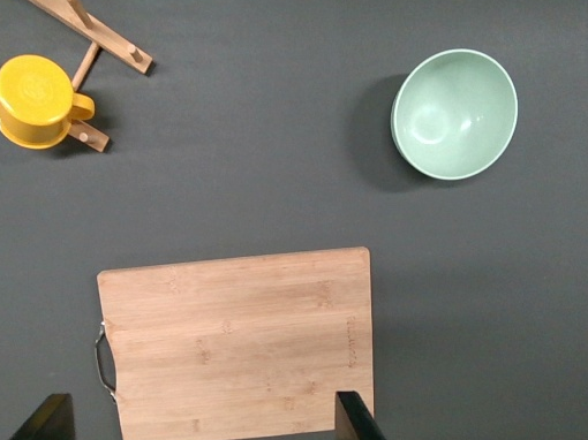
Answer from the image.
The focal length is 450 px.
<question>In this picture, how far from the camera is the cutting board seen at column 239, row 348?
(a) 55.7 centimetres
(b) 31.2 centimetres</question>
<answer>(a) 55.7 centimetres</answer>
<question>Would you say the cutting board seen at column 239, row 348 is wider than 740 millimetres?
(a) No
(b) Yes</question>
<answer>(a) No</answer>
